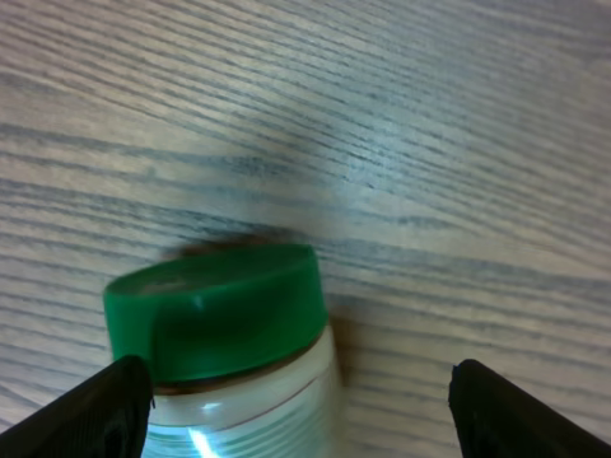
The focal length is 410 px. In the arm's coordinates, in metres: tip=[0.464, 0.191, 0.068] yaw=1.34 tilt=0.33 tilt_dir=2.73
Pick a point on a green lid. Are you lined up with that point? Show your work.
Green lid: pixel (213, 313)
Where the gripper would land: (297, 329)
Gap right in the image ≈ -0.024 m
Gap up in the image ≈ 0.008 m
Image right, in the arm's axes = (cos(yaw), sin(yaw)) = (cos(1.34), sin(1.34)) = (0.229, 0.973)
Image up, in the arm's axes = (-sin(yaw), cos(yaw)) = (-0.973, 0.229)
Move = gap right × image right + gap up × image up = -0.024 × (0.229, 0.973) + 0.008 × (-0.973, 0.229) = (-0.013, -0.022) m
New position = tip + move = (0.464, 0.191) + (-0.013, -0.022) = (0.451, 0.169) m
Distance to move = √((-0.013)² + (-0.022)²) = 0.026 m
Lined up (within 0.02 m)? 0.026 ≥ 0.02, so no
